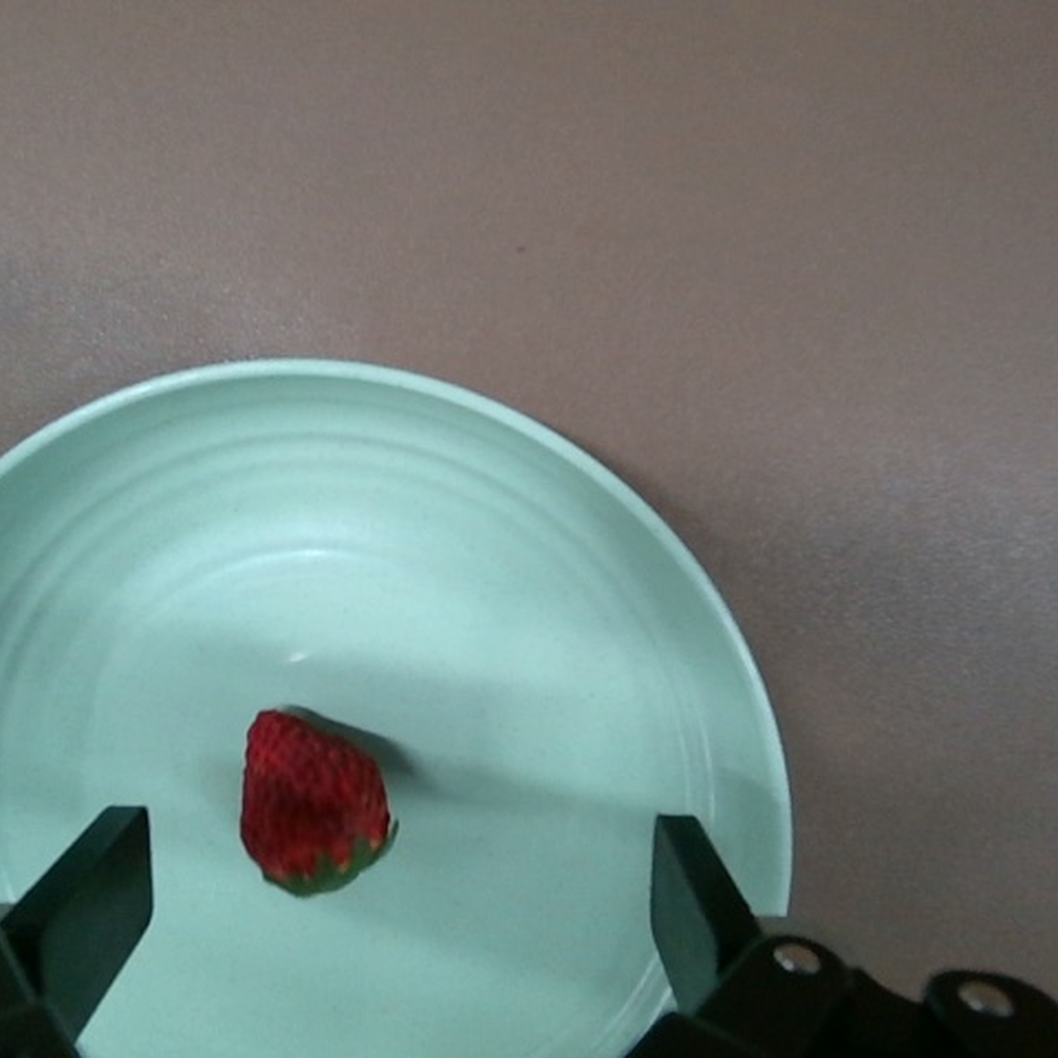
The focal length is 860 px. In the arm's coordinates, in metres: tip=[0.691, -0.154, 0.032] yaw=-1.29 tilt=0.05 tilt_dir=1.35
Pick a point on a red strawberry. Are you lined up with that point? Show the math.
Red strawberry: pixel (314, 825)
Going straight down, the gripper lands at: (417, 803)
Gap right in the image ≈ -0.019 m
Gap up in the image ≈ 0.004 m
Image right, in the arm's axes = (cos(yaw), sin(yaw)) = (cos(-1.29), sin(-1.29)) = (0.277, -0.961)
Image up, in the arm's axes = (-sin(yaw), cos(yaw)) = (0.961, 0.277)
Move = gap right × image right + gap up × image up = -0.019 × (0.277, -0.961) + 0.004 × (0.961, 0.277) = (-0.001, 0.019) m
Goal = tip + move = (0.691, -0.154) + (-0.001, 0.019) = (0.690, -0.135) m
Distance to move = √((-0.001)² + 0.019²) = 0.019 m
Lined up (within 0.02 m)? 0.019 < 0.02, so yes
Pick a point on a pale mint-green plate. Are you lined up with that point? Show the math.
Pale mint-green plate: pixel (364, 545)
Going straight down, the gripper lands at: (417, 803)
Gap right in the image ≈ -0.009 m
Gap up in the image ≈ 0.059 m
Image right, in the arm's axes = (cos(yaw), sin(yaw)) = (cos(-1.29), sin(-1.29)) = (0.277, -0.961)
Image up, in the arm's axes = (-sin(yaw), cos(yaw)) = (0.961, 0.277)
Move = gap right × image right + gap up × image up = -0.009 × (0.277, -0.961) + 0.059 × (0.961, 0.277) = (0.054, 0.025) m
Goal = tip + move = (0.691, -0.154) + (0.054, 0.025) = (0.745, -0.129) m
Distance to move = √(0.054² + 0.025²) = 0.060 m
Lined up (within 0.02 m)? 0.060 ≥ 0.02, so no
